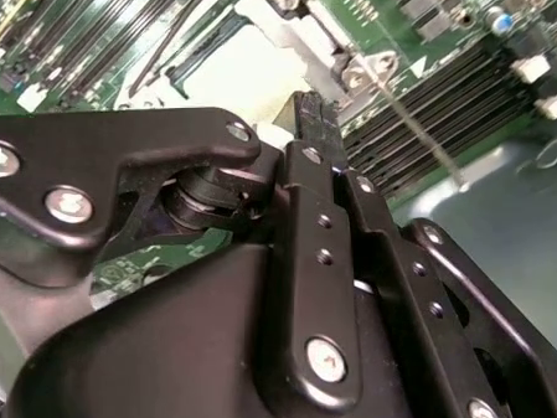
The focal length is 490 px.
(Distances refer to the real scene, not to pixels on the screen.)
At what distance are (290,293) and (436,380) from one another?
0.03 metres

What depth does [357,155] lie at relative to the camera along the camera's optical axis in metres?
0.22

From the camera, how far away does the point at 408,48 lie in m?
0.19

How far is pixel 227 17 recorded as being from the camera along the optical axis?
0.18m

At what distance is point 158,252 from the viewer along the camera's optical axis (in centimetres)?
25.7

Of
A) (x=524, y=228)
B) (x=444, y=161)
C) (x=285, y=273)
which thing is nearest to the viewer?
(x=285, y=273)

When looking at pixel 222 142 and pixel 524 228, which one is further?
pixel 524 228

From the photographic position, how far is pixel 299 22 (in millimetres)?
177

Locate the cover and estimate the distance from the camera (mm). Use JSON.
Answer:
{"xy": [277, 21], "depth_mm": 176}

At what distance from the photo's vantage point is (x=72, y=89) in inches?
7.76

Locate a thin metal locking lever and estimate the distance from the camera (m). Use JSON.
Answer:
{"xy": [413, 125], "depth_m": 0.207}

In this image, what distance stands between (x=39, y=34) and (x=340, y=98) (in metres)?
0.12

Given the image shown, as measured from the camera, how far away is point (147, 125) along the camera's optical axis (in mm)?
101

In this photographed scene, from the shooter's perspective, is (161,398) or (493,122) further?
(493,122)

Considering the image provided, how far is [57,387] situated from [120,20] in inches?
6.27

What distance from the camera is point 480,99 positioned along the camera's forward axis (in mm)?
199

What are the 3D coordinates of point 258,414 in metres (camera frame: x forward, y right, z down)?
(0.064, -0.003, 0.027)

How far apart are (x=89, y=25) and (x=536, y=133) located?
7.28 inches

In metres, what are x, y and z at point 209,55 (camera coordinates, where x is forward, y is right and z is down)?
(0.185, -0.026, -0.059)
